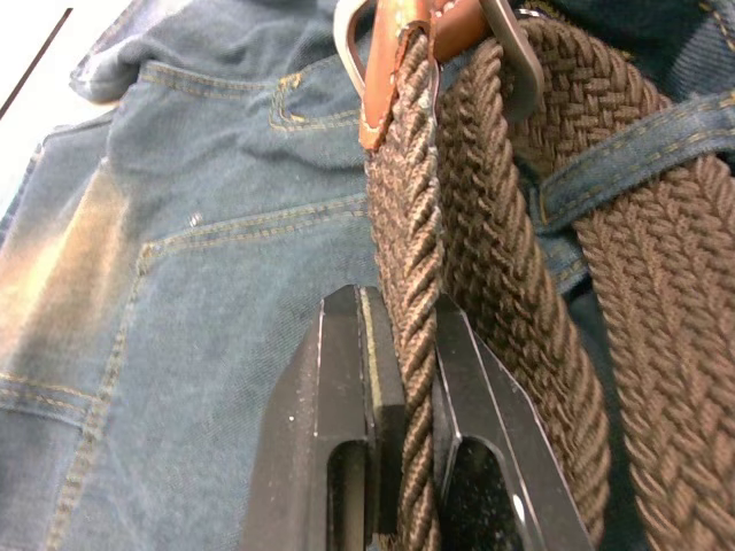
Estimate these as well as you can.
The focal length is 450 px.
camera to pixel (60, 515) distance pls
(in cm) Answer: 18.4 cm.
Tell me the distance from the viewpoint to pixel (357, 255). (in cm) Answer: 15.3 cm.
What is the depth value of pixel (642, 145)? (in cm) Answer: 10.3 cm.
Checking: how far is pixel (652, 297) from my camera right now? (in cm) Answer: 9.5 cm.
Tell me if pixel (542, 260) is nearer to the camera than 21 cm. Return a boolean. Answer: True
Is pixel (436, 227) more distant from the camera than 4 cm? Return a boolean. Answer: True
